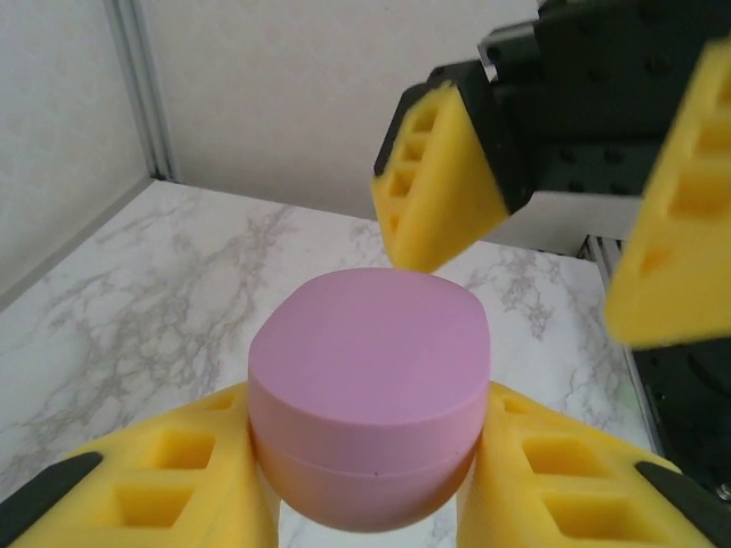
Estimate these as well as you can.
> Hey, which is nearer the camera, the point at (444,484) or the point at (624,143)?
Comparing the point at (444,484) and the point at (624,143), the smaller distance from the camera belongs to the point at (444,484).
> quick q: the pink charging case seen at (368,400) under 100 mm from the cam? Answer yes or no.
Yes
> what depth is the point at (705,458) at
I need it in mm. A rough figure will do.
In camera coordinates, the point at (705,458) has a depth of 416 mm.
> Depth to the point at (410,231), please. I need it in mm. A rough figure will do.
The distance from the camera to the point at (410,231) comes out to 138 mm.
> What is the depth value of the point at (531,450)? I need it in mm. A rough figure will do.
The point at (531,450) lies at roughly 66 mm from the camera.
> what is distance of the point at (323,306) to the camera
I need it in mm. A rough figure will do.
The depth of the point at (323,306) is 82 mm.
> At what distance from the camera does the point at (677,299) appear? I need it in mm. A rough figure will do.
The z-distance from the camera to the point at (677,299) is 84 mm.
